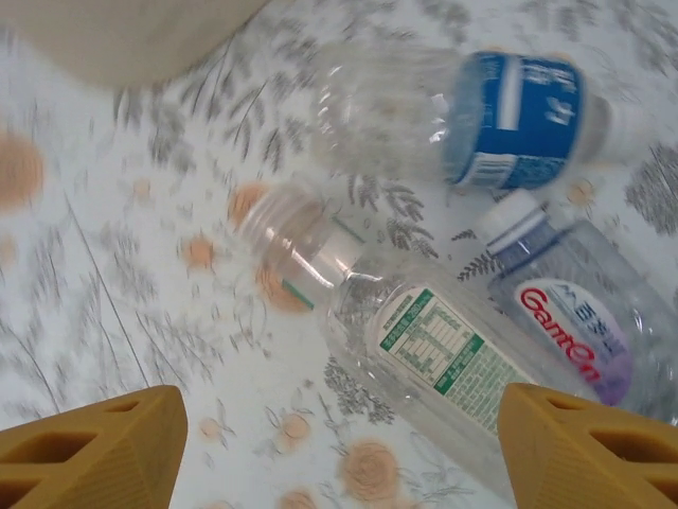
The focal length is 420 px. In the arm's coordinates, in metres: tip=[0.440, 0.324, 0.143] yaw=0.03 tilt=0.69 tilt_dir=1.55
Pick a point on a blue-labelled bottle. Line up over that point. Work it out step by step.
Blue-labelled bottle: pixel (483, 119)
Where the gripper would land: (331, 376)
Error right in the picture ≈ 0.065 m
Error up in the picture ≈ 0.111 m
Picture right, in the arm's axes = (cos(yaw), sin(yaw)) = (cos(0.03), sin(0.03)) = (1.000, 0.030)
Picture up, in the arm's axes = (-sin(yaw), cos(yaw)) = (-0.030, 1.000)
Move = error right × picture right + error up × picture up = 0.065 × (1.000, 0.030) + 0.111 × (-0.030, 1.000) = (0.062, 0.113) m
Goal = tip + move = (0.440, 0.324) + (0.062, 0.113) = (0.502, 0.437) m
Distance to move = √(0.062² + 0.113²) = 0.129 m
Lined up to begin with (within 0.02 m)? 0.129 ≥ 0.02, so no
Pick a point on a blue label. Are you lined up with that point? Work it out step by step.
Blue label: pixel (533, 95)
Where the gripper would land: (331, 376)
Error right in the picture ≈ 0.086 m
Error up in the picture ≈ 0.119 m
Picture right, in the arm's axes = (cos(yaw), sin(yaw)) = (cos(0.03), sin(0.03)) = (1.000, 0.030)
Picture up, in the arm's axes = (-sin(yaw), cos(yaw)) = (-0.030, 1.000)
Move = error right × picture right + error up × picture up = 0.086 × (1.000, 0.030) + 0.119 × (-0.030, 1.000) = (0.082, 0.122) m
Goal = tip + move = (0.440, 0.324) + (0.082, 0.122) = (0.522, 0.446) m
Distance to move = √(0.082² + 0.122²) = 0.147 m
Lined up (within 0.02 m)? 0.147 ≥ 0.02, so no
